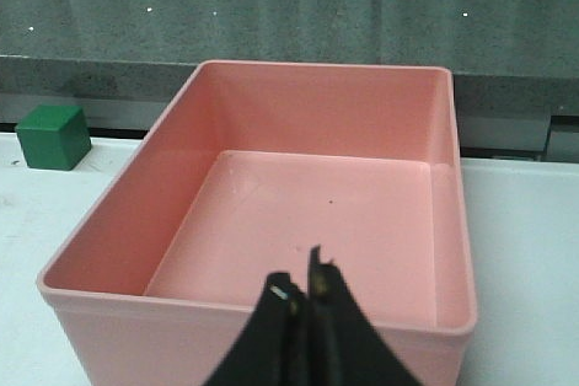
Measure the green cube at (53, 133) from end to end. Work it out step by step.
Physical span ≈ 6.5 cm
Opposite edges: (52, 168), (54, 105)
Span in the image = sqrt((54 - 52)^2 + (168 - 105)^2) = 63 px
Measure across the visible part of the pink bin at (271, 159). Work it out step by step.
Physical span ≈ 23.9 cm
Opposite edges: (72, 235), (465, 228)
Span in the image = sqrt((465 - 72)^2 + (235 - 228)^2) = 393 px
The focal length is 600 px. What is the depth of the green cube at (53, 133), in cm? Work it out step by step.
Depth = focal length * physical span / span in the image = 600 * 6.5 / 63 = 61.9 cm
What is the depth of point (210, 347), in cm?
33.4
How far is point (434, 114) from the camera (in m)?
0.56
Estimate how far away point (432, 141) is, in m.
0.58
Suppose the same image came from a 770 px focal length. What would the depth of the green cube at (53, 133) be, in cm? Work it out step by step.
Depth = focal length * physical span / span in the image = 770 * 6.5 / 63 = 79.4 cm
